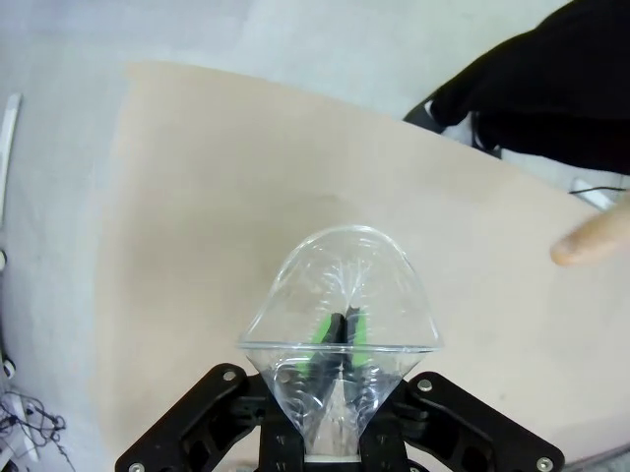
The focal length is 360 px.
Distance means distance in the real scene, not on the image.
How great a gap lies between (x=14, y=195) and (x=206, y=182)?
1.281m

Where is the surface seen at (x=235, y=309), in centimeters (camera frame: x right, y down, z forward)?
(-5.0, 4.1, 21.0)

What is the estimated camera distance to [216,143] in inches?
7.34

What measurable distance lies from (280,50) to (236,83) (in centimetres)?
93.2

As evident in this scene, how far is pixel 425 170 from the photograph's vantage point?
20.1cm

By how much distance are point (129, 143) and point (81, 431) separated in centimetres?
163.7

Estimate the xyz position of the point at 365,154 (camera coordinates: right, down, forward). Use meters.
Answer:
(0.027, -0.048, 0.196)

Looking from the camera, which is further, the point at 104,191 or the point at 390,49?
the point at 390,49

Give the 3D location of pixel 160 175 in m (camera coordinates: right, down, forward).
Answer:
(-0.089, -0.037, 0.187)

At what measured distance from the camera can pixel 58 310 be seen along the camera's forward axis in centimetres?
104.8

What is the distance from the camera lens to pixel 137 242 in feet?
0.637

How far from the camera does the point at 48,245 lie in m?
0.997

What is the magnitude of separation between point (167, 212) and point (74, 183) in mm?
1064

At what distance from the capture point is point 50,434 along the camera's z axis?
1160mm

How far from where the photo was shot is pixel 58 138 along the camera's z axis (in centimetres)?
92.4

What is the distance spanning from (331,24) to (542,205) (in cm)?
100.0

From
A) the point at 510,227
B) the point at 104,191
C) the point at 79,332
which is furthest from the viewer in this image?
the point at 79,332

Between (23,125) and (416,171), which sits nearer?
(416,171)

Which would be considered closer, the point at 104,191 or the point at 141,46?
the point at 104,191

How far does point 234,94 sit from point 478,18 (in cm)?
125.4

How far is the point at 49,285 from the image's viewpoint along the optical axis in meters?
1.027

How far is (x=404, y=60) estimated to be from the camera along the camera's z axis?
1.013 m

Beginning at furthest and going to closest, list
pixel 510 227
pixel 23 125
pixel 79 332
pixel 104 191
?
1. pixel 79 332
2. pixel 23 125
3. pixel 510 227
4. pixel 104 191
